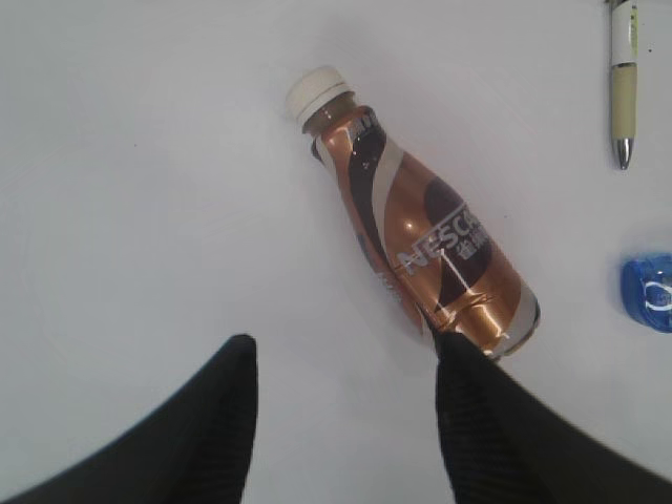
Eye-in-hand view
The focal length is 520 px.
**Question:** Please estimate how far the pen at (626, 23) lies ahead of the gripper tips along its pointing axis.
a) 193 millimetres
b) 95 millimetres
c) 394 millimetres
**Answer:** a

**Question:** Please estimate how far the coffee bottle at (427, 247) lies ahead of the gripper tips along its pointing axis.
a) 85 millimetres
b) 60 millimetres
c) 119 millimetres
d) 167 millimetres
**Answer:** c

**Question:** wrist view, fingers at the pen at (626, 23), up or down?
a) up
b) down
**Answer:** a

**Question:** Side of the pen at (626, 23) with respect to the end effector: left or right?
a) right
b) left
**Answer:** a

